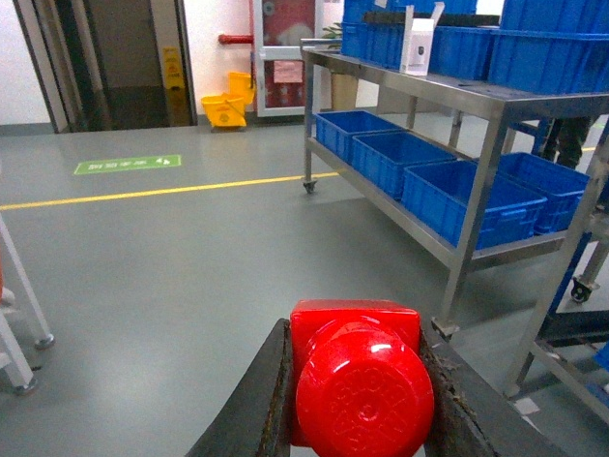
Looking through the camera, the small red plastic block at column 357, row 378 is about 3 inches away.
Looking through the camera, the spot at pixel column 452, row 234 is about 53 inches away.
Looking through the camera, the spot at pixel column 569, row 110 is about 44 inches away.
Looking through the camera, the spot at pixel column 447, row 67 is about 61 inches away.
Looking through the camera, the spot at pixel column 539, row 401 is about 50 inches away.
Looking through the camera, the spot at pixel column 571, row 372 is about 41 inches away.
